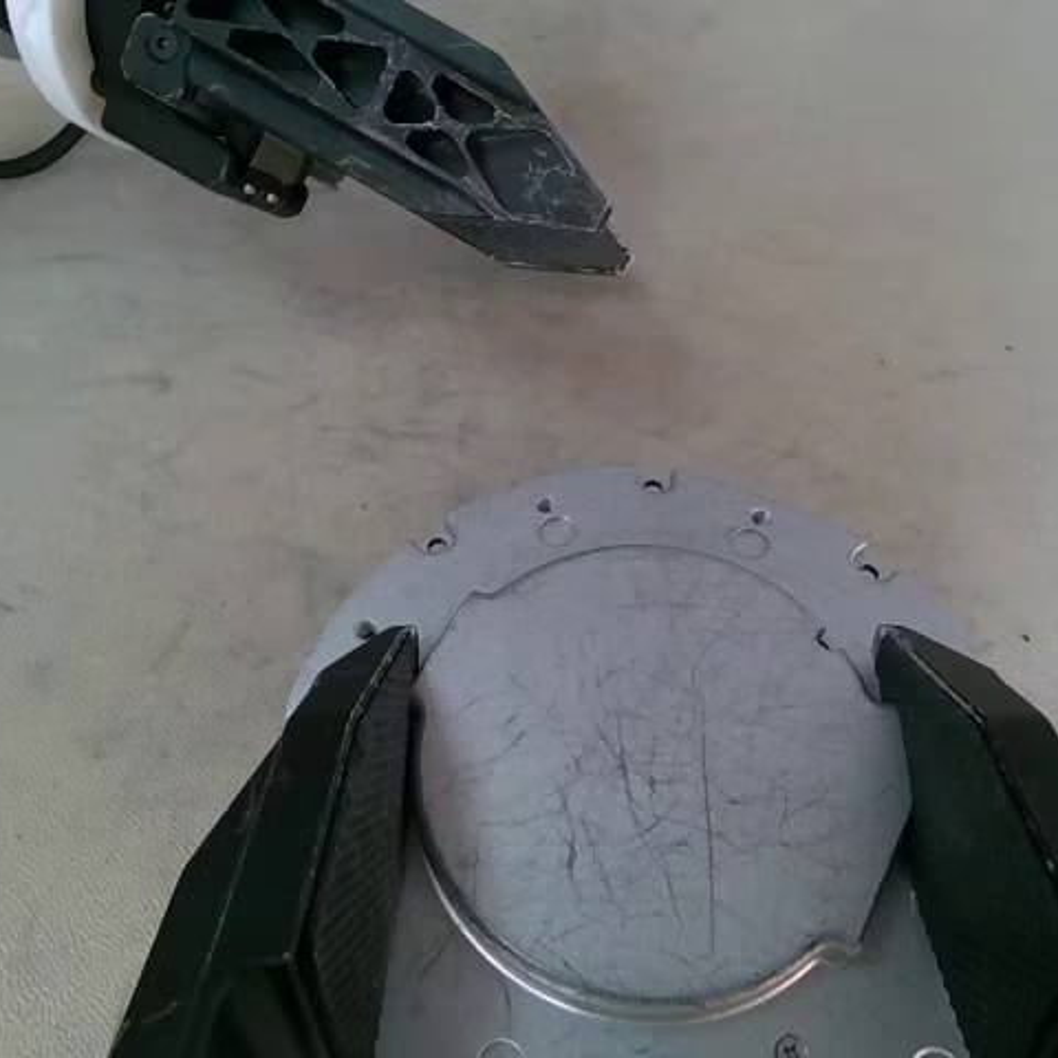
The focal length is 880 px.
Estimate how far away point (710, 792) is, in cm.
9.1
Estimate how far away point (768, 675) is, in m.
0.100
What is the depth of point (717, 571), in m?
0.109
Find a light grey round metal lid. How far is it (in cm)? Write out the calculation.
Pixel: (664, 776)
Edges: (334, 623), (894, 843)
Span in pixels = √((894 - 334)² + (843 - 623)²) = 602 px
Actual span ≈ 6.9 cm
Distance = focal length · actual span / span in pixels = 880 · 6.9 / 602 = 10.1 cm
